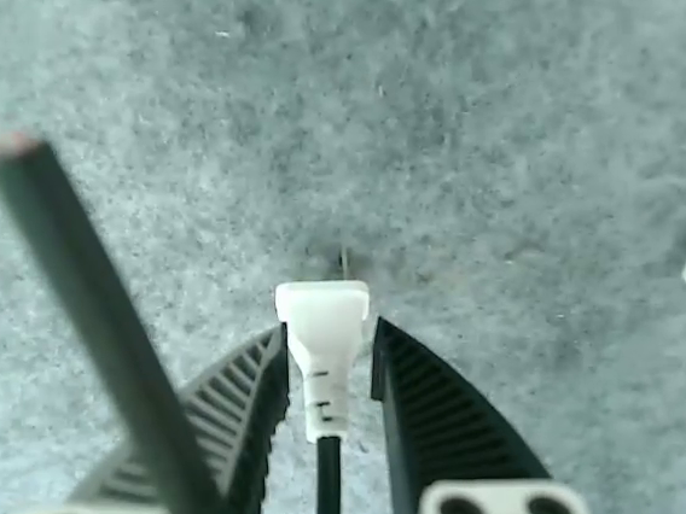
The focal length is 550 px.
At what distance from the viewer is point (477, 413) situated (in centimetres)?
9.9

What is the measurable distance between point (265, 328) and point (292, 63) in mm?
83

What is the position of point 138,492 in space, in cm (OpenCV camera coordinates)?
(-2.9, 3.4, 7.9)

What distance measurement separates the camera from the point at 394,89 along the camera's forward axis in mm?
140

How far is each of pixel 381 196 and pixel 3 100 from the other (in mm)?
100

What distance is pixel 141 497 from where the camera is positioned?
78mm

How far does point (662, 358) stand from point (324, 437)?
128 mm

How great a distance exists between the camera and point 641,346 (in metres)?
0.187

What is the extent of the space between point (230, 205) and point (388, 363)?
0.223ft

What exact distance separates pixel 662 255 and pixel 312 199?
0.107 m

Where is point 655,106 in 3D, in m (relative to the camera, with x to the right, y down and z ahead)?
(0.082, -0.039, 0.145)

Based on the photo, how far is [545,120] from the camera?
146mm

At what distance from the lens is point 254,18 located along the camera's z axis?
129 millimetres

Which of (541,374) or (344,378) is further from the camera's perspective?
(541,374)

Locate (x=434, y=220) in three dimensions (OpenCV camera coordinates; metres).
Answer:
(0.027, -0.011, 0.160)

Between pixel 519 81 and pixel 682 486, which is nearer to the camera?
pixel 519 81

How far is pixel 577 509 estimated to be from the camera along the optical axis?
0.244 ft

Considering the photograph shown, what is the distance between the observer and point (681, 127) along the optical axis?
148 millimetres

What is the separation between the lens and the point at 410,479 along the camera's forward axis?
0.275 feet

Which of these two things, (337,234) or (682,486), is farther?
(682,486)
